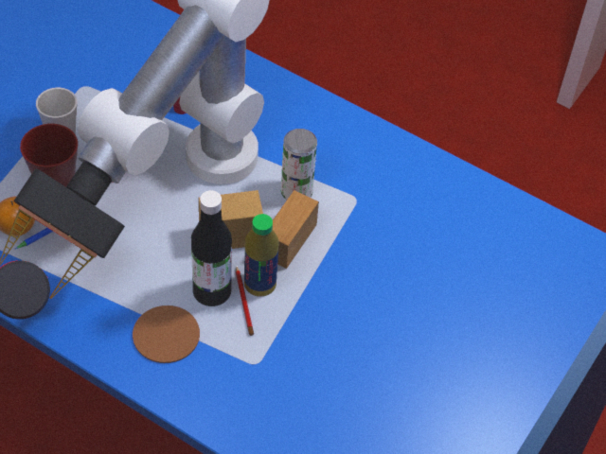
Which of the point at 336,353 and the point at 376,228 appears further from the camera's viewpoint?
the point at 376,228

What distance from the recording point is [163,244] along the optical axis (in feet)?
6.748

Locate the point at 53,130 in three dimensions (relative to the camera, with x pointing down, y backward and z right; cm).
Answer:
(-15.7, -209.1, -40.5)

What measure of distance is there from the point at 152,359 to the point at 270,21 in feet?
5.607

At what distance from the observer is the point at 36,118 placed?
220.4 centimetres

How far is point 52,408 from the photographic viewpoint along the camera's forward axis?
272.2 centimetres

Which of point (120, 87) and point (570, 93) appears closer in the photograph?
point (120, 87)

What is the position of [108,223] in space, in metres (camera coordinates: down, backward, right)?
(-0.005, -1.895, -0.286)

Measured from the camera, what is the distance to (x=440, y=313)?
2004 millimetres

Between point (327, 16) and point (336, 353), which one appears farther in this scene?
point (327, 16)

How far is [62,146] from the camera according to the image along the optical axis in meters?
2.112

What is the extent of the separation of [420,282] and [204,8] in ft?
1.808

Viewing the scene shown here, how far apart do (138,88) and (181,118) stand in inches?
13.33

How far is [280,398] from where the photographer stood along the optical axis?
189.9 centimetres

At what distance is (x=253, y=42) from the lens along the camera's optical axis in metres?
3.403

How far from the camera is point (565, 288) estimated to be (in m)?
2.044

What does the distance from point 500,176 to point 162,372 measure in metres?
1.469
